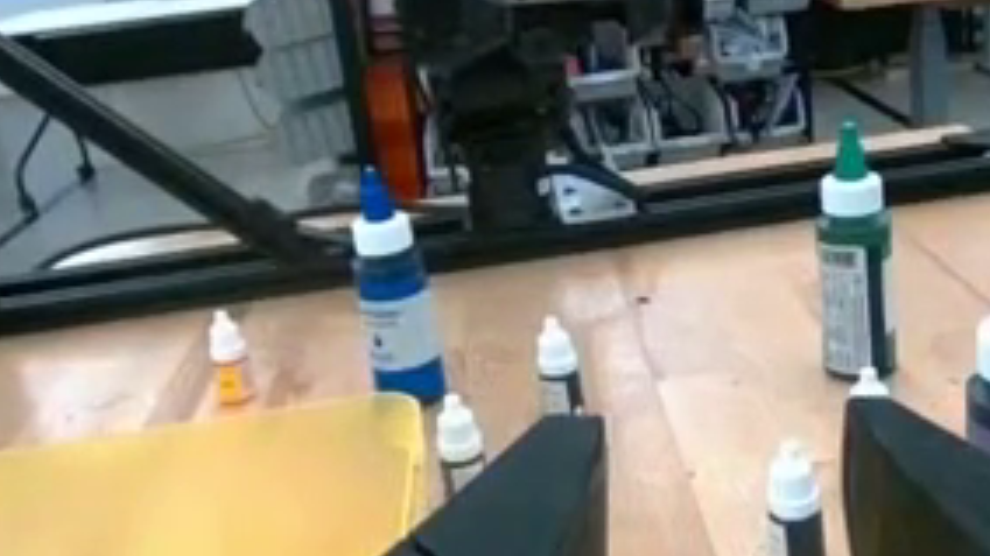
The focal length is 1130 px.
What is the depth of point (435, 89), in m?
0.707
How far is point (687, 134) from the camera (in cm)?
243.7
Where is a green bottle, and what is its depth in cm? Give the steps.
Pixel: (858, 225)
Edges: (848, 123), (860, 375)
Span in the image = sqrt((860 - 848)^2 + (375 - 123)^2) = 252 px
Real span: about 11.8 cm
Depth = focal length * real span / span in the image = 1130 * 11.8 / 252 = 52.9 cm
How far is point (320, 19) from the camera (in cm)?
278.2
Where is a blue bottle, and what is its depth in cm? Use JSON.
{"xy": [390, 271], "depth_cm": 54.5}
